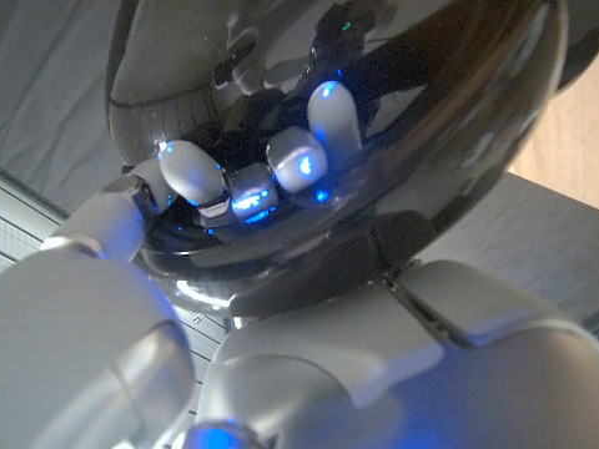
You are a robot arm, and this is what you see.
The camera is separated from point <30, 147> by 63.3 centimetres.
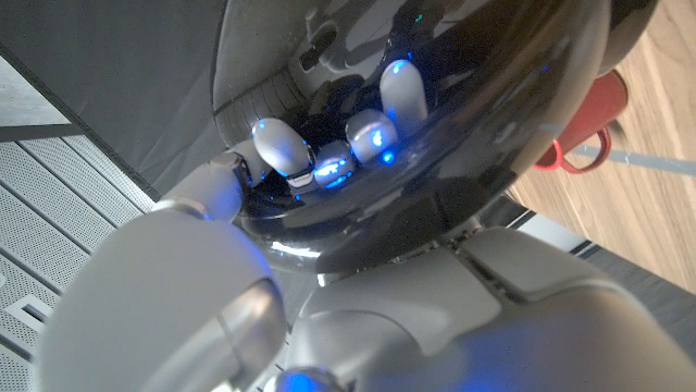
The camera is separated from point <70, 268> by 107.6 centimetres.
